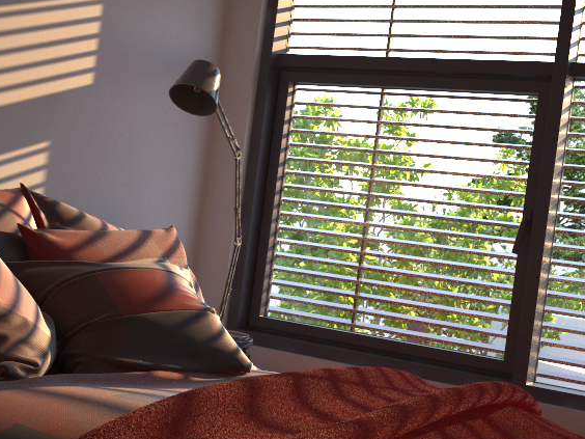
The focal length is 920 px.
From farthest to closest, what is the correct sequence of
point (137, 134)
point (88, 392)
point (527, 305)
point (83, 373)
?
1. point (137, 134)
2. point (527, 305)
3. point (83, 373)
4. point (88, 392)

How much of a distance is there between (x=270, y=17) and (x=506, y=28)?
3.90 ft

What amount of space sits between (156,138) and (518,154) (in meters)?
1.65

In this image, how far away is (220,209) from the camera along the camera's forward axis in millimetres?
4599

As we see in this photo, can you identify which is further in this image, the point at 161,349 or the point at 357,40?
the point at 357,40

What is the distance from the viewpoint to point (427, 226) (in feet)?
13.9

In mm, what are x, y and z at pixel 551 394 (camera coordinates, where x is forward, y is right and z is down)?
(3759, 1081, 733)

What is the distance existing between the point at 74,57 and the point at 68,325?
1443 mm

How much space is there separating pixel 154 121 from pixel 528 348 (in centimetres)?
195

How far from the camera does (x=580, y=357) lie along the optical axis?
3828mm

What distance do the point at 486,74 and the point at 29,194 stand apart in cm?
203

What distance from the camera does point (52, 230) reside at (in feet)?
10.4

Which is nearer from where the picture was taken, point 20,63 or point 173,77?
point 20,63

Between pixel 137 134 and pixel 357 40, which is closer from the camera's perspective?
pixel 137 134

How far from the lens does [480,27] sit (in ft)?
13.7

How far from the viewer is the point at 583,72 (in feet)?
12.7

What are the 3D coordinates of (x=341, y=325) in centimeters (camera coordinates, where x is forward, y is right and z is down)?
(441, 24, 51)

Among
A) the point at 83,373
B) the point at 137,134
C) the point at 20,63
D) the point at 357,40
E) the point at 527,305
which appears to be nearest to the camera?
the point at 83,373

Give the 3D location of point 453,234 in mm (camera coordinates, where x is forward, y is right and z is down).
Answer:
(4158, 737, 66)

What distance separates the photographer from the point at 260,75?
4.60 meters

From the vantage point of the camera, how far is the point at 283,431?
1908 mm

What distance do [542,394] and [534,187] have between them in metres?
0.89

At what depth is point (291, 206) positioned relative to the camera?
460 centimetres
